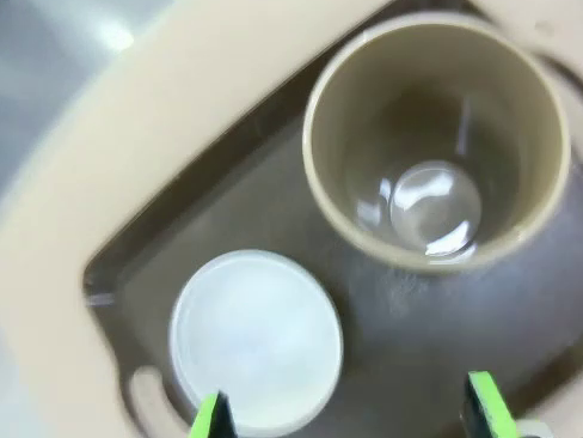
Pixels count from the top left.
Please give distance of the white bowl at (256, 342) from the brown cup at (435, 141). Answer in cm. 17.3 cm.
Please give distance of the spot at pixel (488, 24) from the spot at pixel (570, 42). Answer in cm. 7.1 cm.
Please give distance of the spot at pixel (272, 84) from the spot at pixel (496, 345). Answer in cm. 24.2 cm.
Please give distance of the spot at pixel (65, 324) from the spot at pixel (419, 306). Answer in cm. 28.1 cm.
How far away from the viewer does the white bowl at (256, 342) sit? Answer in cm. 27.9 cm.
